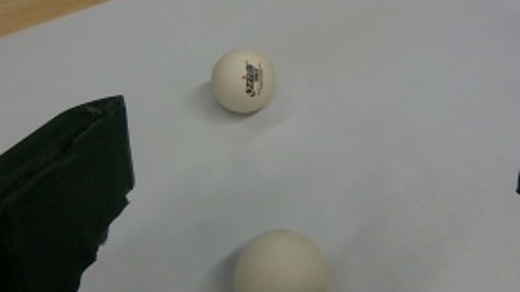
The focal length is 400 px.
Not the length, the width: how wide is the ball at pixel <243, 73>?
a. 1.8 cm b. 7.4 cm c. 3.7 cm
c. 3.7 cm
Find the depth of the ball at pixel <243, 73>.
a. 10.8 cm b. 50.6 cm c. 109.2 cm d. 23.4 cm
d. 23.4 cm
